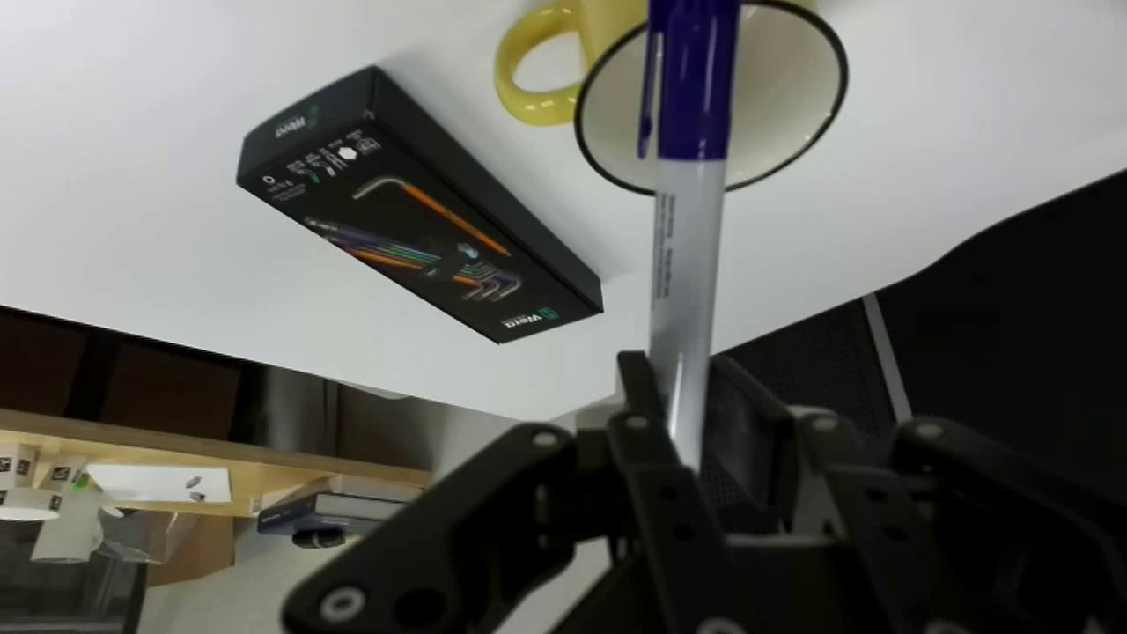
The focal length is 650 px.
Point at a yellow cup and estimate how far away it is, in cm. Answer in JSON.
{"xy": [538, 104], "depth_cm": 24.8}
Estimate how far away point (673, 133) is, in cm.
13.9
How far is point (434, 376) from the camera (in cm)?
66.2
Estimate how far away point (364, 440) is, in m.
1.753
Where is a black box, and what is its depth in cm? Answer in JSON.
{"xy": [354, 164], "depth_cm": 32.8}
